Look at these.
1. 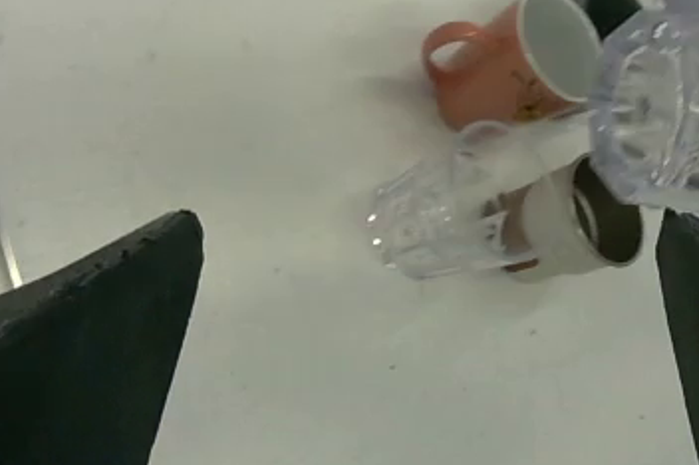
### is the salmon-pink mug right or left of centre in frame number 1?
right

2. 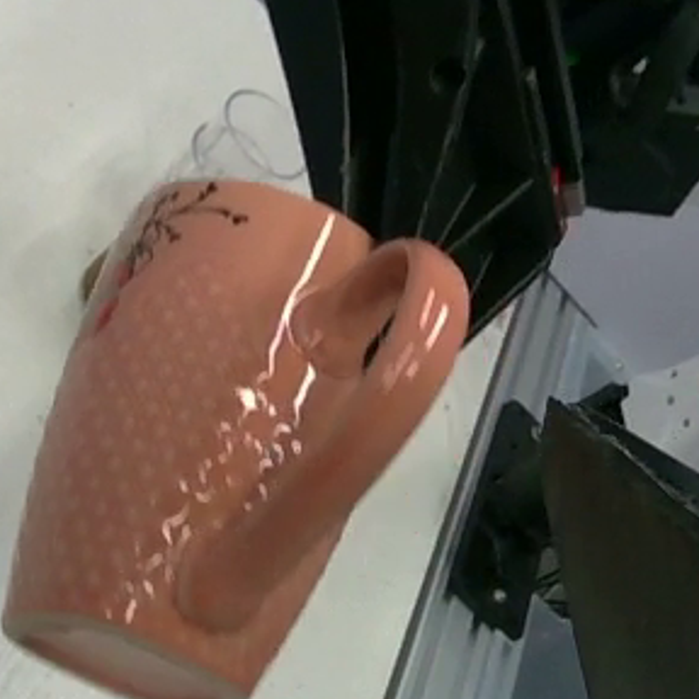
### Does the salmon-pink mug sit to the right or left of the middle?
left

